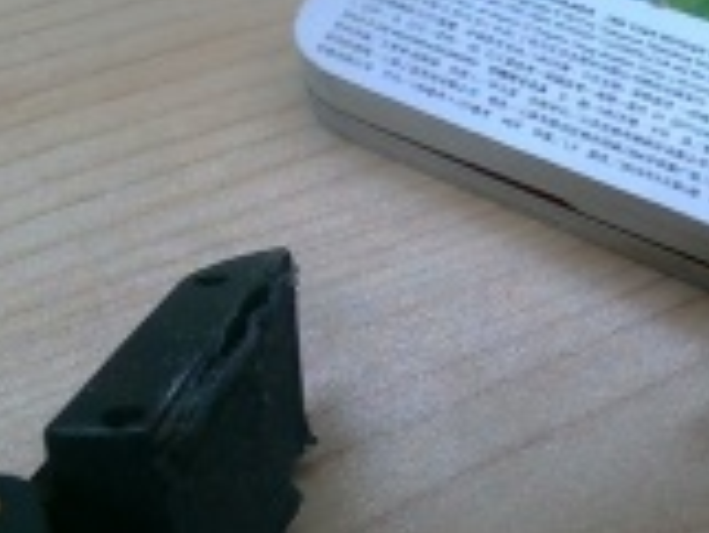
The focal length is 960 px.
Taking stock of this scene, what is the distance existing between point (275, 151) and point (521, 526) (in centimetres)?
5.9

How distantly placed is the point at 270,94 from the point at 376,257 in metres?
0.03

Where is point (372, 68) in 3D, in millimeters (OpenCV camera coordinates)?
(3, -26, 125)

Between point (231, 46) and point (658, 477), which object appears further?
point (231, 46)

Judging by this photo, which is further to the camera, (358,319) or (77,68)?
(77,68)

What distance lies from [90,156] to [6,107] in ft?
0.05

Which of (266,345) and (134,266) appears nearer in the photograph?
(266,345)

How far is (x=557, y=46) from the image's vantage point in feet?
0.40

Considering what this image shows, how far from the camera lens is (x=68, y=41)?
0.479 ft

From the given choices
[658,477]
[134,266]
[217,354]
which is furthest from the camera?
[134,266]

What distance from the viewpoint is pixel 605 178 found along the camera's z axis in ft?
0.37

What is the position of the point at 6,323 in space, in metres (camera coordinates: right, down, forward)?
(-0.041, 0.007, 0.123)

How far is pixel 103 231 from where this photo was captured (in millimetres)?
128

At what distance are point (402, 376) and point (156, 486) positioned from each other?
50 millimetres

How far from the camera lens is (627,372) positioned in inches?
4.37

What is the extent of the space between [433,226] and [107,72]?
0.173 feet

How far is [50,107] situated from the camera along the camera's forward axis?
0.461 feet

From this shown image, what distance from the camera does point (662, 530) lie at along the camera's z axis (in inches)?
3.99

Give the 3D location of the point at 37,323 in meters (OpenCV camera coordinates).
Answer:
(-0.038, 0.007, 0.123)

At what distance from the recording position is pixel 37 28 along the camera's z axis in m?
0.15

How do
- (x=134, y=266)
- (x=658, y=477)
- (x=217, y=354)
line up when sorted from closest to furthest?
1. (x=217, y=354)
2. (x=658, y=477)
3. (x=134, y=266)

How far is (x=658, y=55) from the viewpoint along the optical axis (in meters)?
0.12
